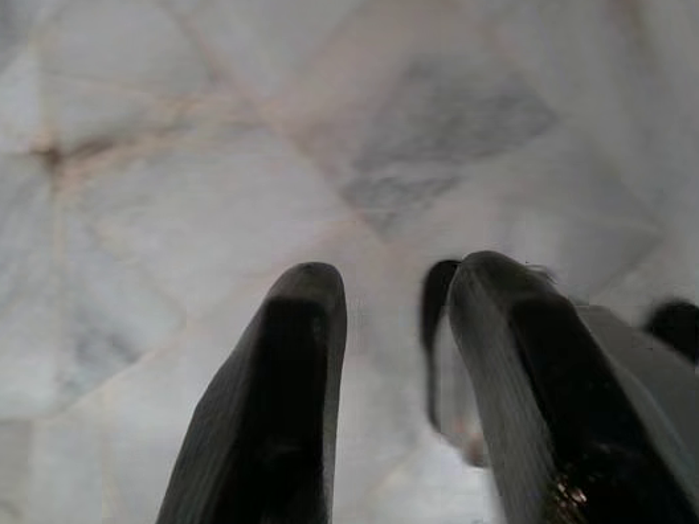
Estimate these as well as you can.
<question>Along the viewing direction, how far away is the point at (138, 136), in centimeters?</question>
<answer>66.5 centimeters</answer>
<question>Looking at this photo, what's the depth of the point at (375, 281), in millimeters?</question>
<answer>648 millimeters</answer>
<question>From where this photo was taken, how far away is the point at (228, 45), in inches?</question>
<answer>25.8 inches</answer>
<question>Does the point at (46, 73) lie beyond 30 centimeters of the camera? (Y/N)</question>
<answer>Y</answer>
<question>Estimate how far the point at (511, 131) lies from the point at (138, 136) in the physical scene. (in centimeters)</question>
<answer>45.5 centimeters</answer>
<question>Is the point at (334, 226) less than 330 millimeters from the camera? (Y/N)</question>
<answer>N</answer>
